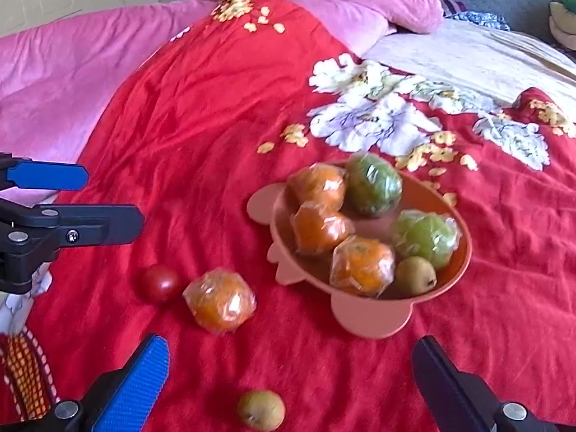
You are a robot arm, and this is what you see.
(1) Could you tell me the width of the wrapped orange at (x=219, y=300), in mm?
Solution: 38 mm
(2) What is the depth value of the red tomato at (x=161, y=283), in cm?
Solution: 21.7 cm
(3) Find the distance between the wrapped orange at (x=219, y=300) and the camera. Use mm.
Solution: 196 mm
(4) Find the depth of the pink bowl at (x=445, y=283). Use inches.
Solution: 7.8 in
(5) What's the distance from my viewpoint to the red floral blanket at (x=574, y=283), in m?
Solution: 0.192 m
